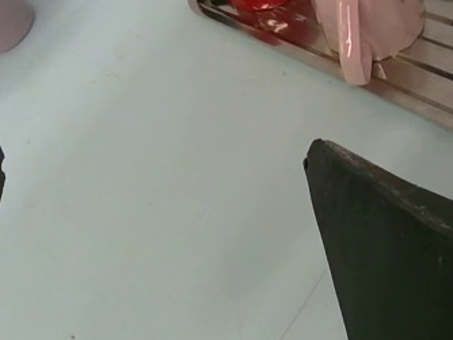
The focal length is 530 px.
Sliding the pink handle straight sideways out of the frame, which way is the shorter trip, left or right? right
If I draw an arrow from the pink handle to the gripper, does it point left or right? left
